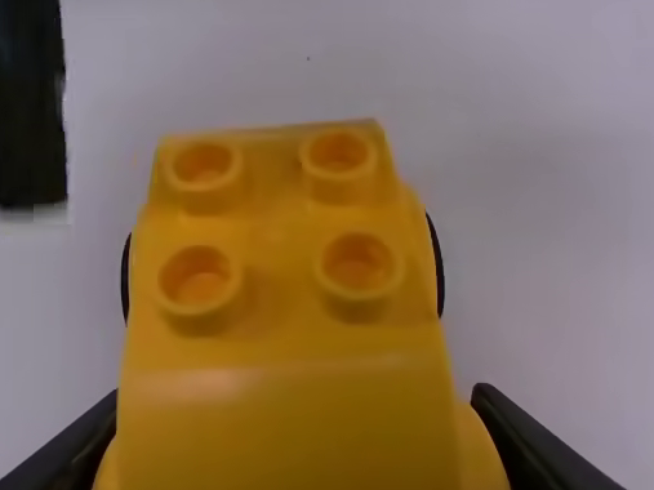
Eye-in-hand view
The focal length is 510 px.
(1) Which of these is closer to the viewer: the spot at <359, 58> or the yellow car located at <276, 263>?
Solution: the yellow car located at <276, 263>
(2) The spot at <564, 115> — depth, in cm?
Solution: 16.4 cm
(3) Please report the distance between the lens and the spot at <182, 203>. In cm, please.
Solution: 6.8 cm
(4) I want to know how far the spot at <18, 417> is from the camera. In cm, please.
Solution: 10.3 cm
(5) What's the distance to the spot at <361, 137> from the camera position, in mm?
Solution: 76 mm
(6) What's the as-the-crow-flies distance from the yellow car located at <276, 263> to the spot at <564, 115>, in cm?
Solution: 13.7 cm
